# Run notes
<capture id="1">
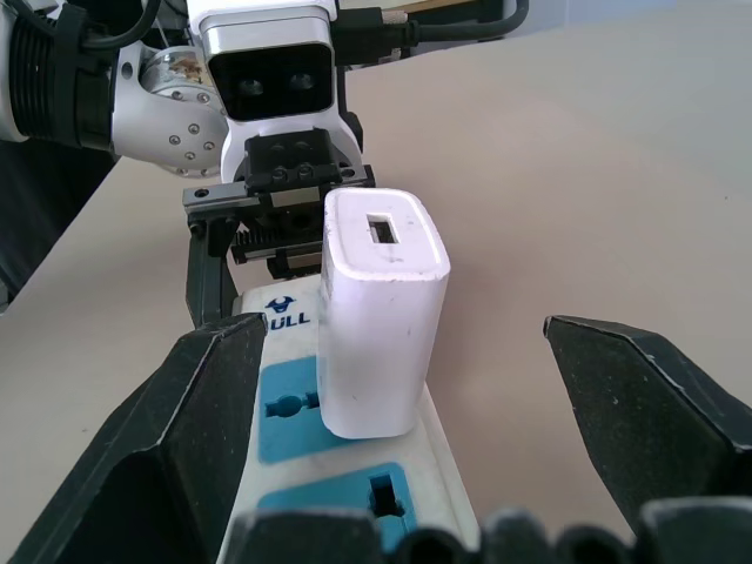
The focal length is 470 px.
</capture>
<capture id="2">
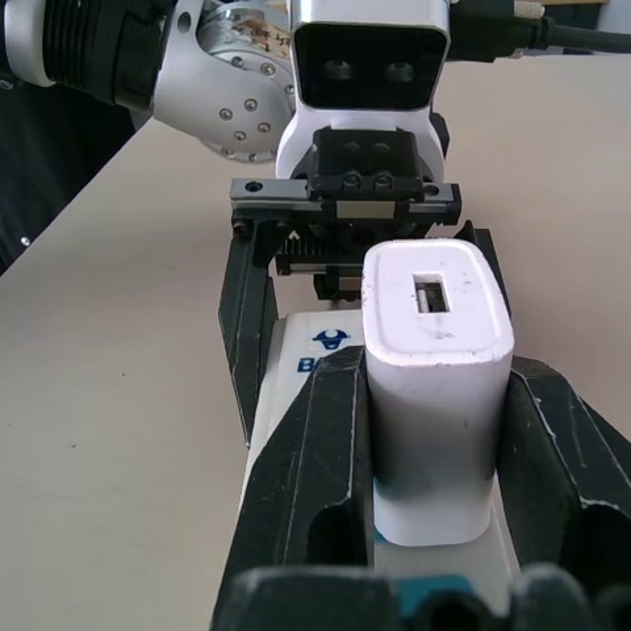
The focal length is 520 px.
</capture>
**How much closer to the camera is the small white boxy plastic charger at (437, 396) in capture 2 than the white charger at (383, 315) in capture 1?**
2 cm.

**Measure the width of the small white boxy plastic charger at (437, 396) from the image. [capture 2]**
2 cm.

